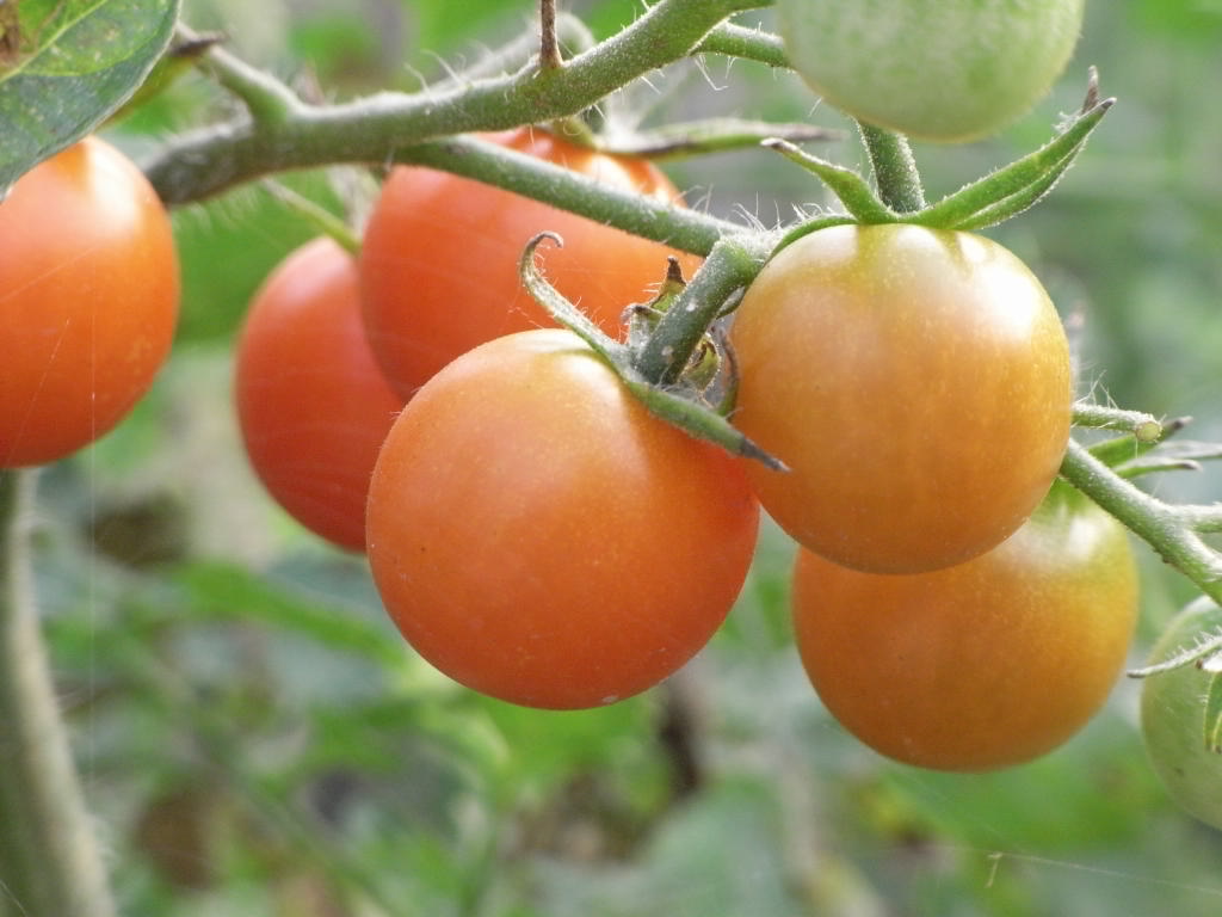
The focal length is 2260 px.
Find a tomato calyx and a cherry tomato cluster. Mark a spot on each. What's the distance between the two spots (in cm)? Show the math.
Tomato calyx: at (677, 362), depth ≈ 17.6 cm
Cherry tomato cluster: at (670, 515), depth ≈ 17.4 cm
Difference across the image ≈ 1.2 cm
Depth difference = 17.6 − 17.4 = 0.2 cm
Distance = √(difference across the image² + depth difference²) = √(1.2² + 0.2²) = 1.2 cm
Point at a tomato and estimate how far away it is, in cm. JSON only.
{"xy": [554, 527], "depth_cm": 17.1}
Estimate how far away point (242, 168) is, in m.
0.22
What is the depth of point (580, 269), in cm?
20.3
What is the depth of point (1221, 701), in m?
0.18
